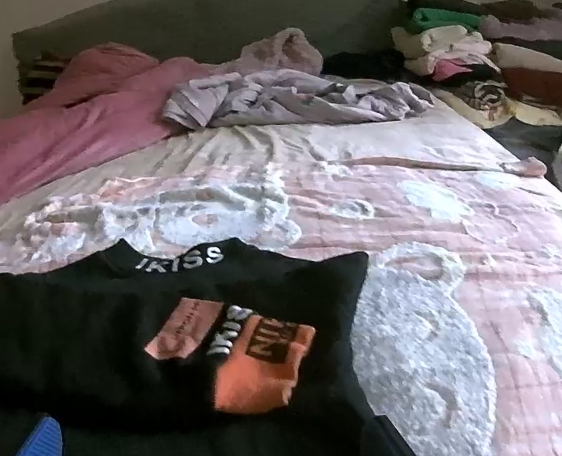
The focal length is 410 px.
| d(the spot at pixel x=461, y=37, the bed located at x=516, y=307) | 1.524 meters. |
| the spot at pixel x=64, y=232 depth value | 0.538 meters. |
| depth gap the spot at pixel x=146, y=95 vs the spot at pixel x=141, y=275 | 0.688 meters. |
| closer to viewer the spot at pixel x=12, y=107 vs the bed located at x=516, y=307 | The bed located at x=516, y=307. |
